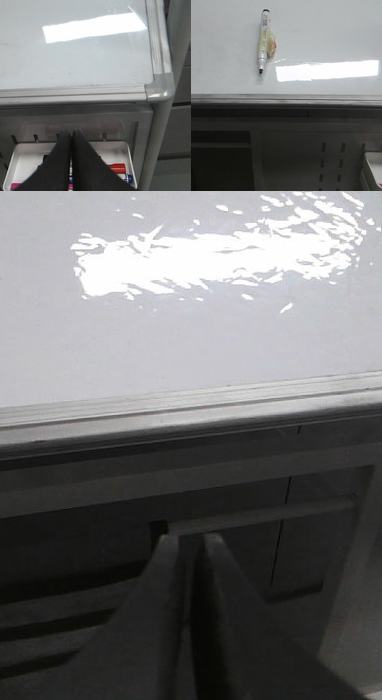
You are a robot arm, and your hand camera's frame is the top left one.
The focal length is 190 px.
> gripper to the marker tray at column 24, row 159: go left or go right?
left
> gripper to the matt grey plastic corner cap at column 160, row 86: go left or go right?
right
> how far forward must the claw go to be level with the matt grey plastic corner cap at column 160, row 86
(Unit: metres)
0.117
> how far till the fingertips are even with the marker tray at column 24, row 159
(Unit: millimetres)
185
